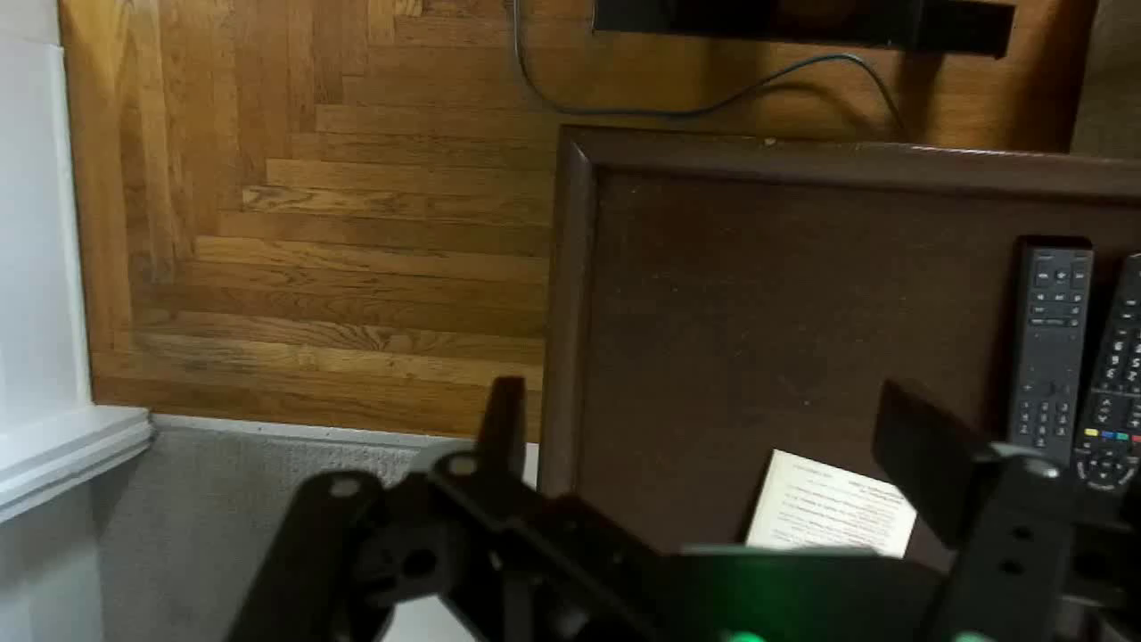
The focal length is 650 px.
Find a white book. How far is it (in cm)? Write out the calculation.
Pixel: (825, 506)
Edges: (761, 496), (907, 541)
Size in pixels = sqrt((907 - 761)^2 + (541 - 496)^2) = 153 px
Actual size ≈ 12.4 cm
Depth = focal length * actual size / size in pixels = 650 * 12.4 / 153 = 52.7 cm
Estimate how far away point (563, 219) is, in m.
0.532
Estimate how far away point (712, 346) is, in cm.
55.0
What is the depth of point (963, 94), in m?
1.117
